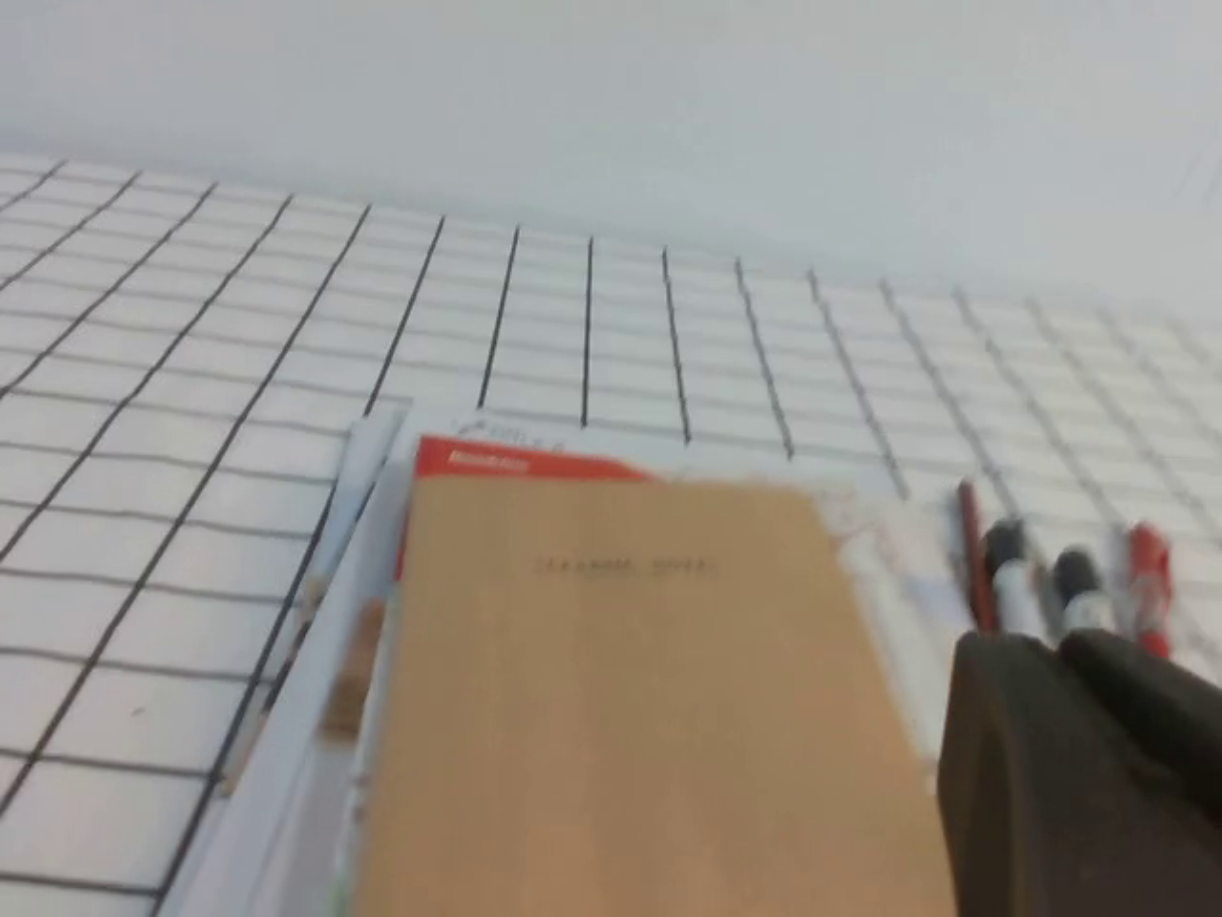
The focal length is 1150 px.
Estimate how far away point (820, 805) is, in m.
0.29
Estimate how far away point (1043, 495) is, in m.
0.53
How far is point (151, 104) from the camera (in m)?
0.72
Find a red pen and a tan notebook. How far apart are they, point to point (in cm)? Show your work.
Red pen: pixel (1148, 545), depth ≈ 48.1 cm
Tan notebook: pixel (642, 721), depth ≈ 30.4 cm
Gap in the image plane ≈ 21.7 cm
Depth gap = 48.1 - 30.4 = 17.7 cm
Distance = sqrt(gap in the image plane^2 + depth gap^2) = sqrt(21.7^2 + 17.7^2) = 28.0 cm
